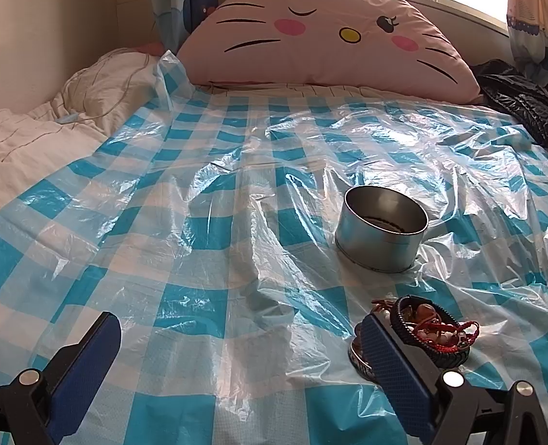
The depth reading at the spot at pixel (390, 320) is 20.3 cm.
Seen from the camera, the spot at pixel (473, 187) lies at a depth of 38.8 cm.
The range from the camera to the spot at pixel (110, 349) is 9.0 cm.
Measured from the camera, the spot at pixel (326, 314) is 23.8 cm away.
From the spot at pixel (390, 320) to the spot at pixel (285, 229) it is 15.6 cm.
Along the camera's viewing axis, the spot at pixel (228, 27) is 79.2 cm out.
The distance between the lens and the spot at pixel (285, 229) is 32.4 cm.
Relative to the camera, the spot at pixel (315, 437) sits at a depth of 13.8 cm.
